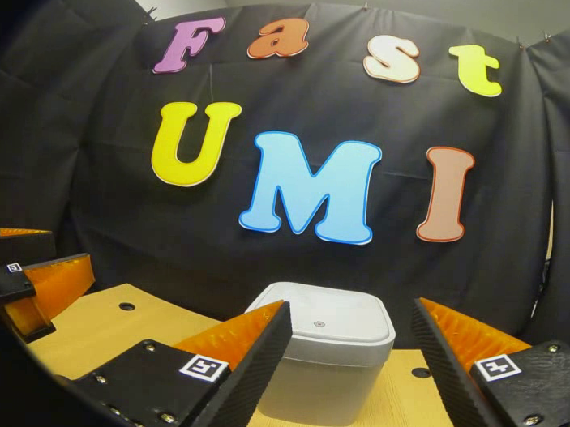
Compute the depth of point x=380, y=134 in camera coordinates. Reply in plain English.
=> Roughly 62.6cm.
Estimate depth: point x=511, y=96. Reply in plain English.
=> About 52.0cm from the camera.
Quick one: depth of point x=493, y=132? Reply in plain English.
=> Roughly 55.4cm.
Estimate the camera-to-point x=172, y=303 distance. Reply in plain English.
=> It's roughly 78.8cm from the lens.
